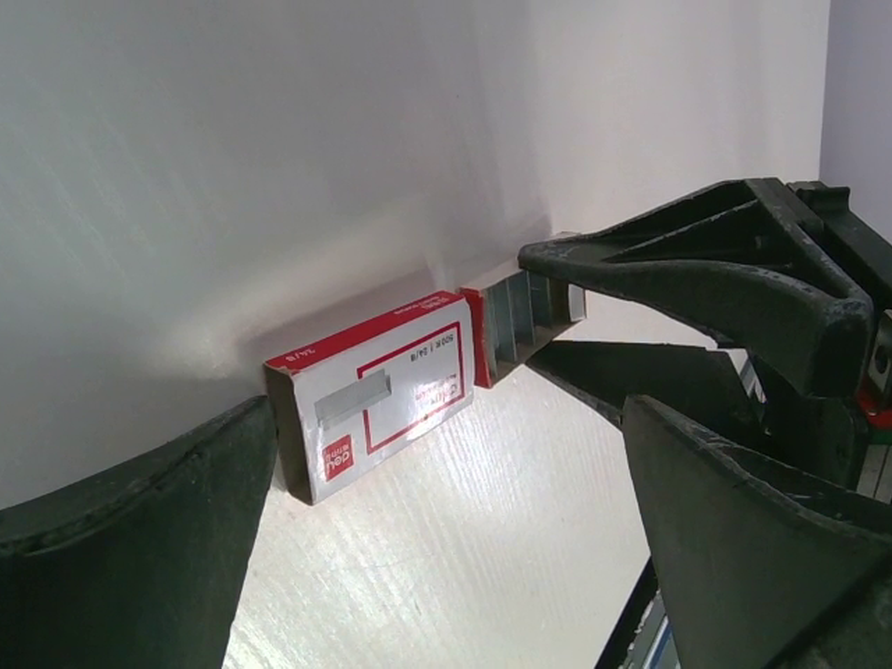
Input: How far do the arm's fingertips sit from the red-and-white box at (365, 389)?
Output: 3 centimetres
